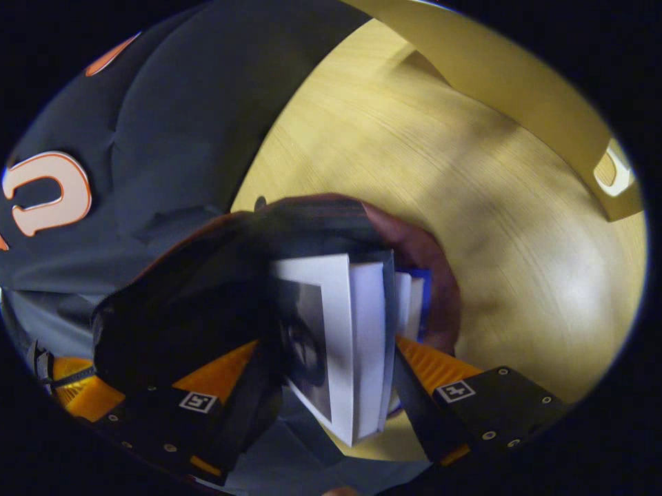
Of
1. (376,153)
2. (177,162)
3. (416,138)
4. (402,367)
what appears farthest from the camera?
(177,162)

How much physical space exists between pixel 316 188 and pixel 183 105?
0.29 m

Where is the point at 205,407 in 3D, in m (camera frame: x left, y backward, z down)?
(0.047, -0.053, 0.071)

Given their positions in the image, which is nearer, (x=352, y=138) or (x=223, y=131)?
(x=352, y=138)

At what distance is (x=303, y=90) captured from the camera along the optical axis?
334 mm

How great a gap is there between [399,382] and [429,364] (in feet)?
0.07

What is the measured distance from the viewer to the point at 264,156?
1.465 ft

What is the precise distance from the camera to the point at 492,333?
16.6cm

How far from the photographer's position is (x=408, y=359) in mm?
106

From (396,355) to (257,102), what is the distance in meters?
0.48

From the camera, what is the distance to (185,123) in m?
0.27

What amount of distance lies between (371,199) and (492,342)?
23.8 cm

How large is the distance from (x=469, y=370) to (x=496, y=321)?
0.13m

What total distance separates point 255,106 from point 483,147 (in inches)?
15.68

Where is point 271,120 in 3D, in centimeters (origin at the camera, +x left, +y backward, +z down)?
(12.3, -39.4, -31.7)

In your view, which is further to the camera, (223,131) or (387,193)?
(223,131)

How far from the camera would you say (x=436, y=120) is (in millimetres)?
184

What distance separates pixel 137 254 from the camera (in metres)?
0.45

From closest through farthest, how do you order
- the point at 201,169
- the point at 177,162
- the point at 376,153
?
the point at 376,153
the point at 177,162
the point at 201,169

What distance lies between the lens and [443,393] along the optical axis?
0.208ft

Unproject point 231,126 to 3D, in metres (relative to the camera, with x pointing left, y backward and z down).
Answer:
(0.190, -0.340, -0.276)

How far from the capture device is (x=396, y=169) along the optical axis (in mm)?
233

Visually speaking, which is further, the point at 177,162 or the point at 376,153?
the point at 177,162
